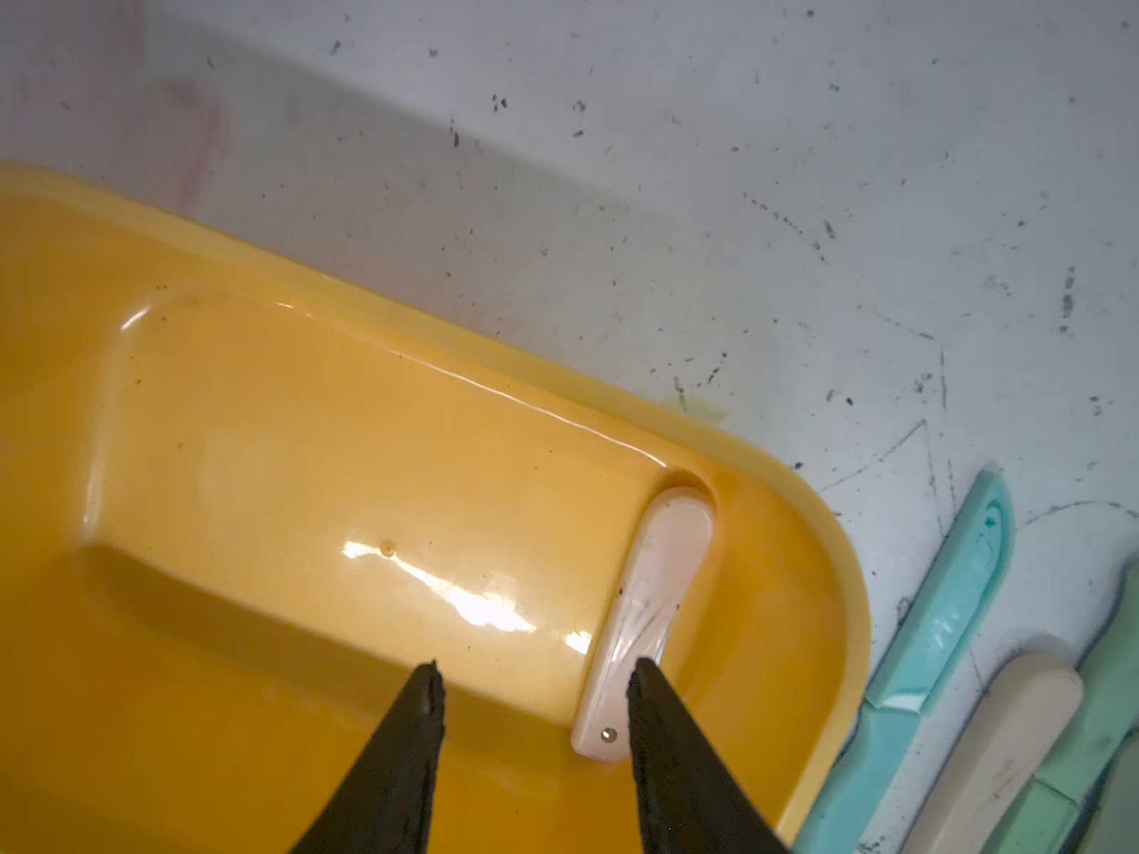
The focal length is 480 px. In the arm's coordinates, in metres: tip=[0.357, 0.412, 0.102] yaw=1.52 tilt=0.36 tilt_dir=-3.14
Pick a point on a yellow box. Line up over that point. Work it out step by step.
Yellow box: pixel (296, 445)
Spot straight below the gripper: (535, 548)
Gap right in the image: about -0.085 m
Gap up in the image: about 0.034 m
Image right, in the arm's axes = (cos(yaw), sin(yaw)) = (cos(1.52), sin(1.52)) = (0.051, 0.999)
Image up, in the arm's axes = (-sin(yaw), cos(yaw)) = (-0.999, 0.051)
Move = gap right * image right + gap up * image up = -0.085 * (0.051, 0.999) + 0.034 * (-0.999, 0.051) = (-0.038, -0.083) m
Goal = tip + move = (0.357, 0.412) + (-0.038, -0.083) = (0.319, 0.329) m
Length of the move = sqrt((-0.038)^2 + (-0.083)^2) = 0.091 m
Lined up already (within 0.02 m)? 0.091 >= 0.02, so no
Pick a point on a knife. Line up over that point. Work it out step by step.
Knife: pixel (650, 615)
Spot straight below the gripper: (535, 548)
Gap right in the image: about 0.040 m
Gap up in the image: about -0.019 m
Image right, in the arm's axes = (cos(yaw), sin(yaw)) = (cos(1.52), sin(1.52)) = (0.051, 0.999)
Image up, in the arm's axes = (-sin(yaw), cos(yaw)) = (-0.999, 0.051)
Move = gap right * image right + gap up * image up = 0.040 * (0.051, 0.999) + (-0.019) * (-0.999, 0.051) = (0.021, 0.039) m
Goal = tip + move = (0.357, 0.412) + (0.021, 0.039) = (0.378, 0.451) m
Length of the move = sqrt(0.021^2 + 0.039^2) = 0.044 m
Lined up already (within 0.02 m)? 0.044 >= 0.02, so no
